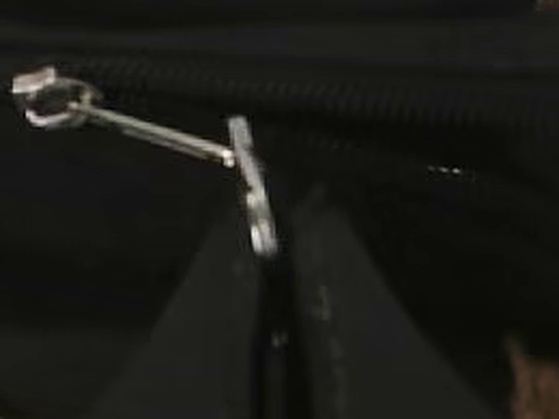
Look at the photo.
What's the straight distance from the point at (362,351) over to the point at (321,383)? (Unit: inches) Looks like 0.2 in.
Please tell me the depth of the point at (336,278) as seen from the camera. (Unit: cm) 10.0 cm from the camera.
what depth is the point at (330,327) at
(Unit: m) Somewhere near 0.092 m.
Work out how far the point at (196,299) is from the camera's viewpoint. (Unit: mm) Around 97 mm.
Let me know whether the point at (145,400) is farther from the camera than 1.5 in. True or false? true
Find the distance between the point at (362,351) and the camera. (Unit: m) Maybe 0.089 m.
